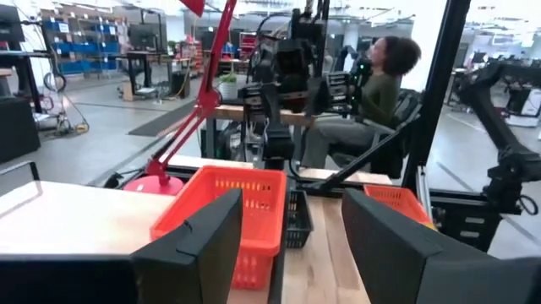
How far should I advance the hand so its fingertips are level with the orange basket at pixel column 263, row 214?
229 mm
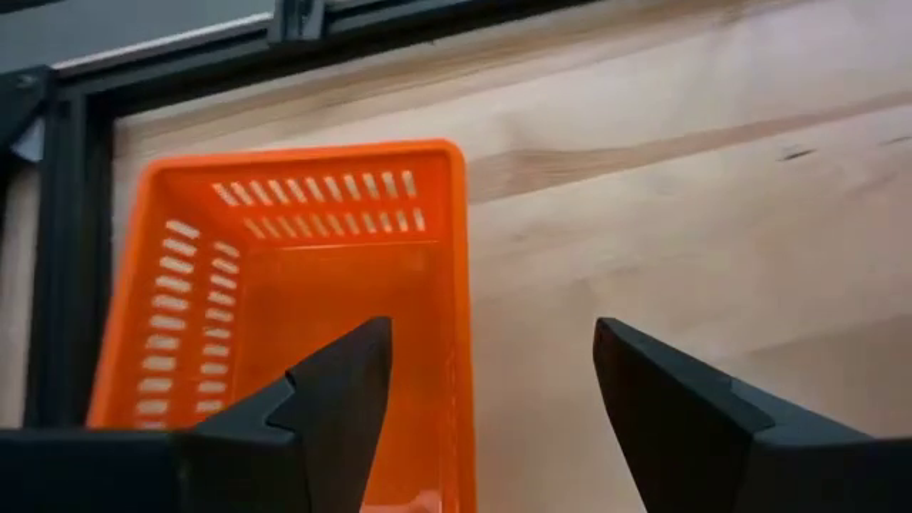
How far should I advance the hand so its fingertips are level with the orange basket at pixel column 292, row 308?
83 mm
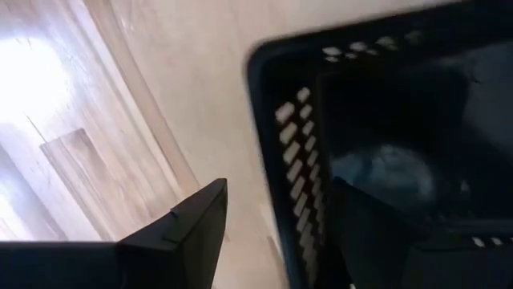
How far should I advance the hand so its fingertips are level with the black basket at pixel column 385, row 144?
28 mm
